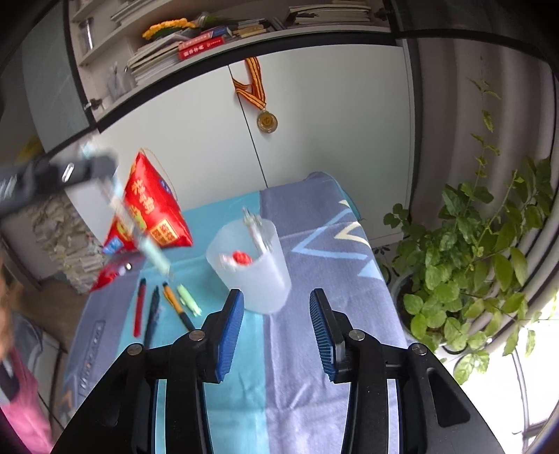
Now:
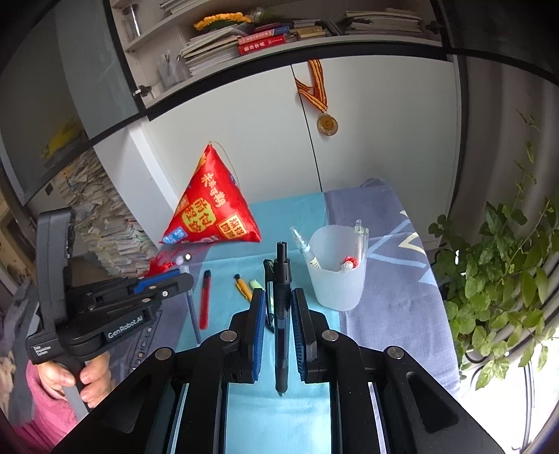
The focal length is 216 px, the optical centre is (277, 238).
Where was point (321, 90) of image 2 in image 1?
[259, 88]
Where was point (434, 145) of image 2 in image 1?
[386, 134]
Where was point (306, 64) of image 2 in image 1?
[243, 62]
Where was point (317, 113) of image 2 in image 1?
[256, 111]
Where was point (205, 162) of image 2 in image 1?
[135, 169]
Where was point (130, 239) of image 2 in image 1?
[93, 255]
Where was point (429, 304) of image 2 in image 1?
[370, 301]
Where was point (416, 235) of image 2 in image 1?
[357, 224]
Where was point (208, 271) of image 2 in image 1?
[144, 279]
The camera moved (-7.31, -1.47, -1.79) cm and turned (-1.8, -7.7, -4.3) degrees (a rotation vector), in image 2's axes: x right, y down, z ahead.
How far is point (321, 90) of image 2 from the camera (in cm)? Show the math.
Same point in image 1: (259, 88)
Lens distortion: too large to triangulate
Depth by eye ≈ 47.0 cm
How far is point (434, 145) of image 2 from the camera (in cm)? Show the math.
Same point in image 1: (386, 134)
Lens distortion: too large to triangulate
Depth by eye ≈ 51.8 cm
